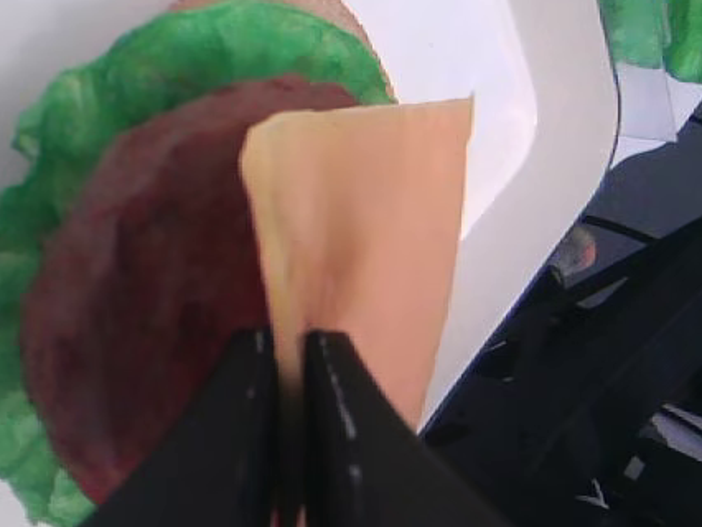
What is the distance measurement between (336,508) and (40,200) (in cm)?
7.9

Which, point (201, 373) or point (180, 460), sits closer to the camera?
point (180, 460)

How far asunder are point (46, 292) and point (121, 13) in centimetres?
6.4

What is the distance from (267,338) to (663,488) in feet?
1.536

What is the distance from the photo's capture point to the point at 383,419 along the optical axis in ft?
0.304

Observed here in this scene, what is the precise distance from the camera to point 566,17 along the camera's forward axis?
9.58 inches

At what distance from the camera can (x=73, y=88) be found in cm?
13.4

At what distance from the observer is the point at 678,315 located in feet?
1.543

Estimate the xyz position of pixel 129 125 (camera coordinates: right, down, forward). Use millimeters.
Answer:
(-40, -24, 140)

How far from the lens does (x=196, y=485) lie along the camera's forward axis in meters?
0.078

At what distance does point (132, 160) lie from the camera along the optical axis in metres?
0.127

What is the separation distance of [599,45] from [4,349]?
19.2 cm

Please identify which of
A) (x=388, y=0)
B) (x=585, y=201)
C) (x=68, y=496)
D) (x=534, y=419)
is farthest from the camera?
(x=534, y=419)

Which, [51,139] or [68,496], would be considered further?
[68,496]

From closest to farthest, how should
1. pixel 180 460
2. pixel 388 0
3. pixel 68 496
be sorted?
pixel 180 460, pixel 68 496, pixel 388 0

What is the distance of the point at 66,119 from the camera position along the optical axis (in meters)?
0.134

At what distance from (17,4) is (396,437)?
0.109 metres

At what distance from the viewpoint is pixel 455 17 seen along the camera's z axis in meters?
0.230

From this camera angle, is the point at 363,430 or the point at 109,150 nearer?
the point at 363,430

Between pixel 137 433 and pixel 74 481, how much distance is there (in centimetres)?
2.1

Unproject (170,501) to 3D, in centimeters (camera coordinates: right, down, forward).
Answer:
(-1.6, 2.1, 7.5)

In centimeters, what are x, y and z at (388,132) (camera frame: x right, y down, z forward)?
(0.7, -2.4, 14.8)

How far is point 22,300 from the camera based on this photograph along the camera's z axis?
0.131m
